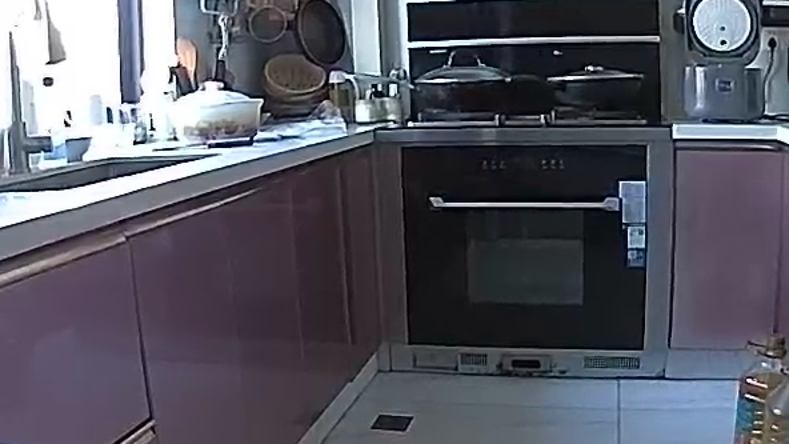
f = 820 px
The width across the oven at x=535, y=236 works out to 2.8 feet.
